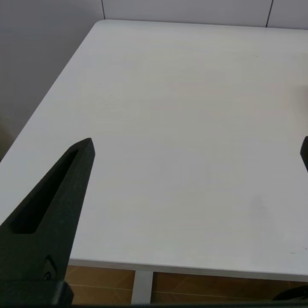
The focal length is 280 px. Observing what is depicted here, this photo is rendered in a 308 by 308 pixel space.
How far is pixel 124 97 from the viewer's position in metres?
0.477

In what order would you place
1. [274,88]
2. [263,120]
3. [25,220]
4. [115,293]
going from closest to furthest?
[25,220] → [263,120] → [274,88] → [115,293]

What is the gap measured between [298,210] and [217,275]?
0.127 metres

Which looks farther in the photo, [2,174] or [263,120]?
[263,120]

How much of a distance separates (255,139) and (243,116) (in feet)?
0.177

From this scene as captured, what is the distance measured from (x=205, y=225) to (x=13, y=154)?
271 mm

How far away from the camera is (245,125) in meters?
0.423

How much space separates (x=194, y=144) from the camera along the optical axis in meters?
0.397

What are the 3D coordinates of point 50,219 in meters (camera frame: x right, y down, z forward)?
(-0.029, 0.019, 0.081)

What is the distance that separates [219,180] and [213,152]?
0.050m

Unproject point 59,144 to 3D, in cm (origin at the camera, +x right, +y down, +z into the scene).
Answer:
(-13.1, -1.3, 40.1)

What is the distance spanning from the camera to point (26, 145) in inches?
15.78

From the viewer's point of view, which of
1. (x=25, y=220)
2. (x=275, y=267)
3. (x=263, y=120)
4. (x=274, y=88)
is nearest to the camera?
(x=25, y=220)

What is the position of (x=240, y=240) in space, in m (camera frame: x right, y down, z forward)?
(0.095, 0.096, 0.293)

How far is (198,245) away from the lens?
29.1cm

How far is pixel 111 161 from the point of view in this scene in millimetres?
377

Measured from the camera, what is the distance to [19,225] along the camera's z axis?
8.1 centimetres

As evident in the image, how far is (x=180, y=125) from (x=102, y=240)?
209 mm

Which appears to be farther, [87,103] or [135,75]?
[135,75]

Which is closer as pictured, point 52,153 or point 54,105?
point 52,153

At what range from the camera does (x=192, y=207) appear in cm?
32.4

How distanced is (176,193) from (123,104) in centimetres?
19.6

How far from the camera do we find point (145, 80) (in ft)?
1.681
